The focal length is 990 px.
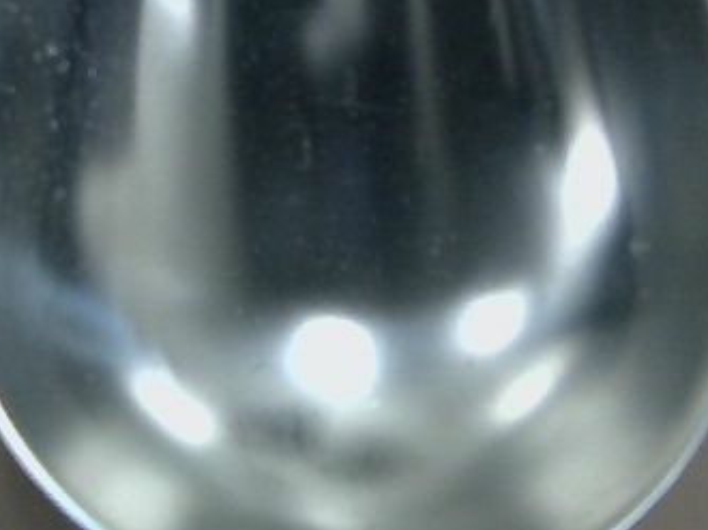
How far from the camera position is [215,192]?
154mm

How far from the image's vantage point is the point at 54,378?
0.147m

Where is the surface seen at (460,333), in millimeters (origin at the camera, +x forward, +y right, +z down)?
(159, 16, 11)

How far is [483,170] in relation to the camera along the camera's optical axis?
159mm

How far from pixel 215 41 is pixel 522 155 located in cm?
5.2

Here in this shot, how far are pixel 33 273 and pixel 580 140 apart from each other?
0.088 metres

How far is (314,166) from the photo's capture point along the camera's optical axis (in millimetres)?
156

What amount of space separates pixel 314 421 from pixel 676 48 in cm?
8.2

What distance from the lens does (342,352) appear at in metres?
0.157

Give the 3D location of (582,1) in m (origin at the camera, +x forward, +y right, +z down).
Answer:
(0.158, 0.036, -0.042)

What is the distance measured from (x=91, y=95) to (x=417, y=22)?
0.053 m

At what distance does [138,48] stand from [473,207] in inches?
2.30

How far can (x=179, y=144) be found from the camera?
0.500 feet

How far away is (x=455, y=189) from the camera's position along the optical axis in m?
0.159

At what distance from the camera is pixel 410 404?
0.509ft

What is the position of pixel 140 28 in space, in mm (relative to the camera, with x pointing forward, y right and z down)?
(150, -33, -37)

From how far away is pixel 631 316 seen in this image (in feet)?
0.527

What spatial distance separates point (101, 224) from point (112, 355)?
2.0cm
